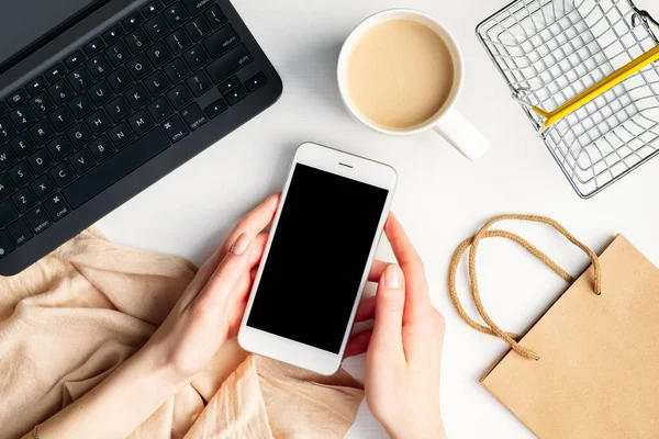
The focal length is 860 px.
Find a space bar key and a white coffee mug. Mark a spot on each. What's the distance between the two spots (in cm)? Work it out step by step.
Space bar key: at (115, 168), depth ≈ 59.2 cm
White coffee mug: at (446, 113), depth ≈ 55.9 cm
Offset across the image ≈ 22.7 cm
Depth offset = 59.2 − 55.9 = 3.3 cm
Distance = √(offset across the image² + depth offset²) = √(22.7² + 3.3²) = 22.9 cm
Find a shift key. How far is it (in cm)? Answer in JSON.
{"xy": [229, 64], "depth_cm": 58.8}
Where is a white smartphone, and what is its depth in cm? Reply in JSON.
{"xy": [317, 259], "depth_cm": 60.7}
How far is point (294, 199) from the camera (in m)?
0.608
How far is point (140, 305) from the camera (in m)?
0.631
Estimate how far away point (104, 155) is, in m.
0.591
